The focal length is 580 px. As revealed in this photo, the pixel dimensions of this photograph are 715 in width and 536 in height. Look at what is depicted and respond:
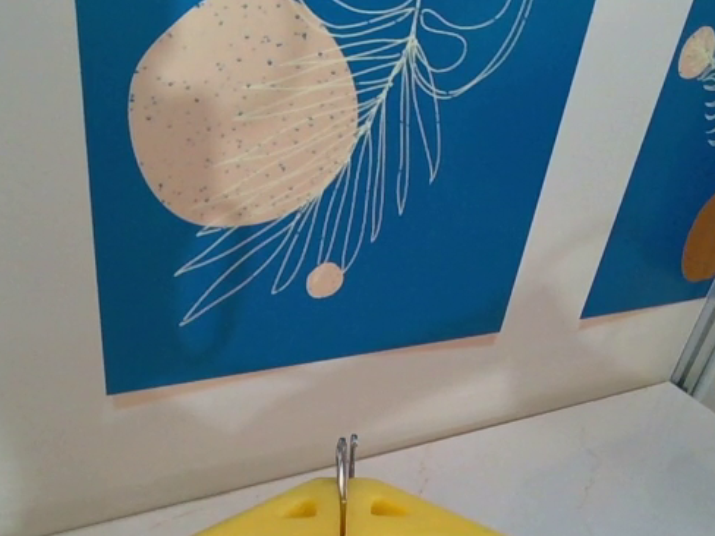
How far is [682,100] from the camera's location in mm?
622

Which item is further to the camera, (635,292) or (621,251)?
(635,292)

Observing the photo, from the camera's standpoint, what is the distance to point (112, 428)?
1.573 feet

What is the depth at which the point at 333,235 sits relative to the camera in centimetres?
49.8

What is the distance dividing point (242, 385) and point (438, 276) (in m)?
0.217

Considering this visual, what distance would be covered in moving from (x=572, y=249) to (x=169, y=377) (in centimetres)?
44.6

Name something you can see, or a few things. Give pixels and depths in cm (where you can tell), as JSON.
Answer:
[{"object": "blue leaf-print wall panel", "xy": [453, 208], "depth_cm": 54.6}, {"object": "keyring", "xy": [343, 457]}]

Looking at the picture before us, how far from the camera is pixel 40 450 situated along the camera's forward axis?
1.500 ft

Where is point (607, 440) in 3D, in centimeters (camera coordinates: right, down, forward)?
(30.7, 21.2, 70.7)

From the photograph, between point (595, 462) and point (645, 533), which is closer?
point (645, 533)

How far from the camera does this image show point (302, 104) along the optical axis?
1.428 ft

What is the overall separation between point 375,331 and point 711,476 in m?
0.448

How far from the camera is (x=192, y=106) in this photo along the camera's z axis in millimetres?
400

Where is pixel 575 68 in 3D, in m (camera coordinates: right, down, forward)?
(0.198, -0.182, 0.538)

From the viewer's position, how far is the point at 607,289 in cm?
71.0

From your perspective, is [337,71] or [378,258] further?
[378,258]

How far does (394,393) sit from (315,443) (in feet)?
0.327

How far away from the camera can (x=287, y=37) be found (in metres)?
0.410
